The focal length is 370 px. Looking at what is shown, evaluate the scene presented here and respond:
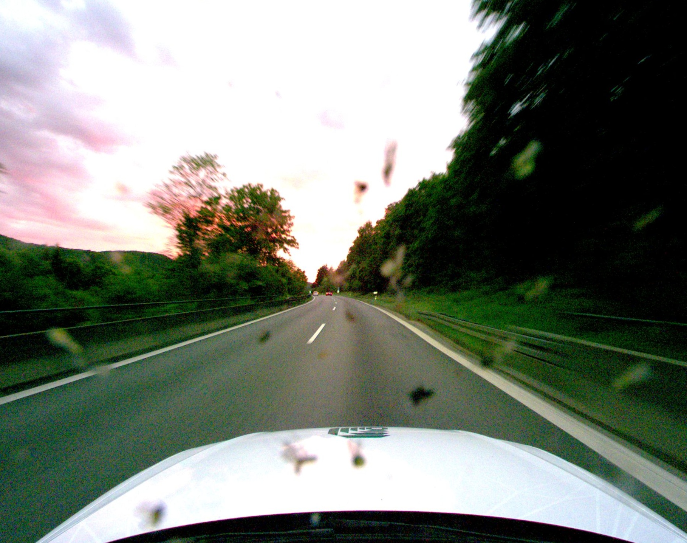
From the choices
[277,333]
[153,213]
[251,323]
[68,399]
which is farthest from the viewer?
[153,213]

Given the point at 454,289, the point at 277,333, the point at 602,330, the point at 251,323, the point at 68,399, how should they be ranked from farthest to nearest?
the point at 454,289 > the point at 251,323 > the point at 277,333 > the point at 602,330 > the point at 68,399

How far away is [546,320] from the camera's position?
12.2 m

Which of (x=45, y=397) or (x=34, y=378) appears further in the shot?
(x=34, y=378)

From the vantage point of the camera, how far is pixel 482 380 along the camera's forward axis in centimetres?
612

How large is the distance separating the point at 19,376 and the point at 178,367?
2.46m

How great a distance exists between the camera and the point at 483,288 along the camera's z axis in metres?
21.3

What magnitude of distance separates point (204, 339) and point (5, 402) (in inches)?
270

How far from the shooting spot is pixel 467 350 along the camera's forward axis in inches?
353

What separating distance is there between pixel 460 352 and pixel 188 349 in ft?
23.8

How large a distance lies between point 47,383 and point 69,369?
78 centimetres

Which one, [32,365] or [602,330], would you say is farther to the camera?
[602,330]

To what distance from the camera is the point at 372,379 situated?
6.36 m

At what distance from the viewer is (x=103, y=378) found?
666cm

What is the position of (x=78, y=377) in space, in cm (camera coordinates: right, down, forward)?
(-484, 191, 678)

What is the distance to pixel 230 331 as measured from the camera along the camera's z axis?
14.2 m

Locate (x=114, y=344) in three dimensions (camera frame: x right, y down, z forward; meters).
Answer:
(-5.32, 1.67, 8.62)

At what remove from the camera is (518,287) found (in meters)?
19.2

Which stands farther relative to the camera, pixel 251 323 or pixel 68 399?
pixel 251 323

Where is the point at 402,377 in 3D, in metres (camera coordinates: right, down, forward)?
(1.05, 1.86, 6.42)

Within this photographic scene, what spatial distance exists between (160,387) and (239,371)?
1.48 meters

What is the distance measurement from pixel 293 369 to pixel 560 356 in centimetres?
472

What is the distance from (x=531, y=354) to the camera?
5880 mm
